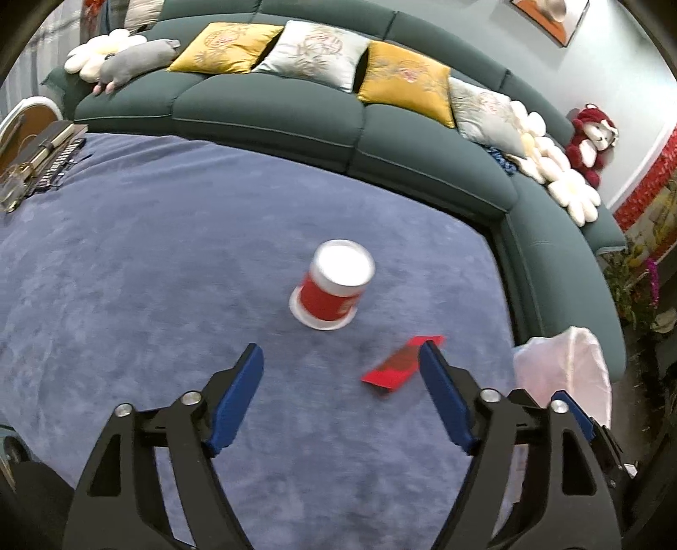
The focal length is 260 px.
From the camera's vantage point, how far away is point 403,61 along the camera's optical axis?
866mm

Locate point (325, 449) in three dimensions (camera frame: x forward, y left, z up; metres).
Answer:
(0.215, 0.014, -0.172)

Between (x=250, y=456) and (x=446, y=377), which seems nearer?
(x=446, y=377)

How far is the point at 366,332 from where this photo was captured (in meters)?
0.302

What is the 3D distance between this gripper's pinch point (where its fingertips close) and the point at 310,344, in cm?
15.4

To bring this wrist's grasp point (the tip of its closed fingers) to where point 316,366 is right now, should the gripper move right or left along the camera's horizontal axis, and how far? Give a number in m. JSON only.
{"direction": "left", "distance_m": 0.024}

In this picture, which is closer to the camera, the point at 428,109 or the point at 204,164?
the point at 204,164

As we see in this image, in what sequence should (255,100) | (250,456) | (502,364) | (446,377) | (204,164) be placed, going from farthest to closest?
(255,100) > (204,164) > (502,364) > (250,456) > (446,377)

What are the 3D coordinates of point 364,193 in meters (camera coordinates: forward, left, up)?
(0.451, -0.045, 0.145)

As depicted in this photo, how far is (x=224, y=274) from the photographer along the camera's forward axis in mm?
290

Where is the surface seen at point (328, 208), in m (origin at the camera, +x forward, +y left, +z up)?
(0.402, 0.016, 0.104)

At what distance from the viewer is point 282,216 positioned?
0.365 metres

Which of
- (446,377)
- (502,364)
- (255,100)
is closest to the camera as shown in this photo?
(446,377)

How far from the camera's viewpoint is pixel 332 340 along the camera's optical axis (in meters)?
0.285

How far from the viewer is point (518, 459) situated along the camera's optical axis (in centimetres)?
24.0

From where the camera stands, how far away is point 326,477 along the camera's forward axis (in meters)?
0.198

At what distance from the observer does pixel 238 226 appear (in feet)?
1.095

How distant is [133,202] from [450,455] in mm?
566

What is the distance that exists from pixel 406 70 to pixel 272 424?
129.1cm

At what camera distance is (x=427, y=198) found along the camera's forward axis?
954 mm

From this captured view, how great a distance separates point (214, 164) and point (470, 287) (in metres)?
0.488

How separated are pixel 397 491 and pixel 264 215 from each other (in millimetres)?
390

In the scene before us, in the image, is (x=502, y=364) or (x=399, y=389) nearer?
(x=399, y=389)

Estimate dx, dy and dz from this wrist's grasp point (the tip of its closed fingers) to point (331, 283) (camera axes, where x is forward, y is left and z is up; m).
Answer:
(0.096, 0.007, 0.027)

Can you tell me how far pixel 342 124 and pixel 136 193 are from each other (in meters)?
0.692

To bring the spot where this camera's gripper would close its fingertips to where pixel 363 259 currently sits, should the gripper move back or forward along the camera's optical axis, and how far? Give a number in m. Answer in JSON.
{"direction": "forward", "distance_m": 0.116}

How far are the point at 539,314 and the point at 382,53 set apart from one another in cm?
125.8
